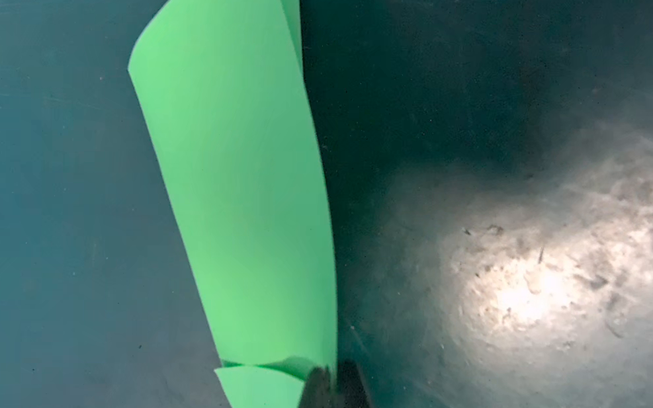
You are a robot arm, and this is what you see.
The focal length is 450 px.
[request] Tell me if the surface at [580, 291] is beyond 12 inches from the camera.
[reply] no
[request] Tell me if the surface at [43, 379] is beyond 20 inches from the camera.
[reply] no
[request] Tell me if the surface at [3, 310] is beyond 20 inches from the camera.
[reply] no
